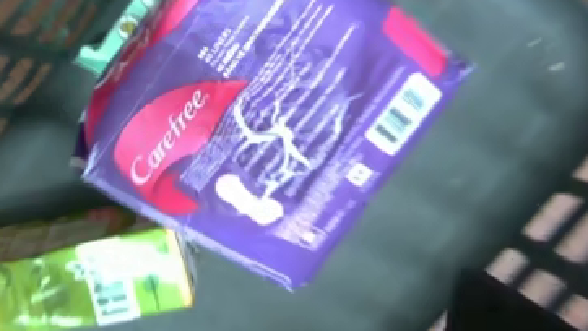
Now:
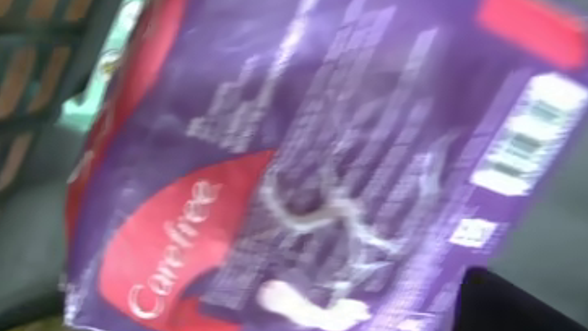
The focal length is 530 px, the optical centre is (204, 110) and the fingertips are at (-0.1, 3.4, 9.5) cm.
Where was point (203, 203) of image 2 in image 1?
[195, 107]
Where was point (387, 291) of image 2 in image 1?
[298, 200]
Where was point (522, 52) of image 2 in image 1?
[407, 56]
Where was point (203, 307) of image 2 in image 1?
[179, 183]
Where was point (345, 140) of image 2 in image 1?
[293, 84]
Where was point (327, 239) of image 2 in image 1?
[269, 150]
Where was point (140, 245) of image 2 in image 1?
[149, 127]
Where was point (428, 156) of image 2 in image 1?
[339, 106]
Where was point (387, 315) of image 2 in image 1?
[295, 222]
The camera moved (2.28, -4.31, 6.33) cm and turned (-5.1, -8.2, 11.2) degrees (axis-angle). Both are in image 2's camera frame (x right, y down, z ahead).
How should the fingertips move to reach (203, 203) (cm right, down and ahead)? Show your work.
In image 1: (195, 107)
Lens distortion: small
Corrected for the turn = (195, 107) rotated by (5.1, 8.2, -11.2) degrees = (266, 54)
Disparity in y = 54 - 203 = -149 px
Pixels from centre = 54 - 110 = -56 px
Depth = (focal length × move down - pixels from centre × move ahead) / disparity = (530 × (-4.31) - (-56) × 6.33) / (-149) = (-2284.3 - (-354.48)) / (-149) = -1929.82 / (-149) = 13.0 cm
Right of the camera = (x - centre x) × depth / focal length = (203 - 204) × 13.0 / 530 = 0.0 cm
Down from the camera = (y - centre y) × depth / focal length = (203 - 110) × 13.0 / 530 = 2.3 cm
Offset = (right, down, depth) - fingertips = (0.0, 2.3, 13.0) - (-0.1, 3.4, 9.5) = (0.1, -1.1, 3.5) cm
If I closed now, would that point be between the fingertips? no
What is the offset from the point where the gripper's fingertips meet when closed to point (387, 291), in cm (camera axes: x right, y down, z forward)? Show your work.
In image 1: (298, 200)
Lens distortion: small
Corrected for the turn = (298, 200) rotated by (5.1, 8.2, -11.2) degrees = (389, 127)
Disparity in y = 127 - 291 = -164 px
Pixels from centre = 127 - 110 = 17 px
Depth = (focal length × move down - pixels from centre × move ahead) / disparity = (530 × (-4.31) - 17 × 6.33) / (-164) = (-2284.3 - 107.61) / (-164) = -2391.91 / (-164) = 14.6 cm
Right of the camera = (x - centre x) × depth / focal length = (387 - 204) × 14.6 / 530 = 5.0 cm
Down from the camera = (y - centre y) × depth / focal length = (291 - 110) × 14.6 / 530 = 5.0 cm
Offset = (right, down, depth) - fingertips = (5.0, 5.0, 14.6) - (-0.1, 3.4, 9.5) = (5.1, 1.6, 5.1) cm
If I closed now, would that point be between the fingertips? no
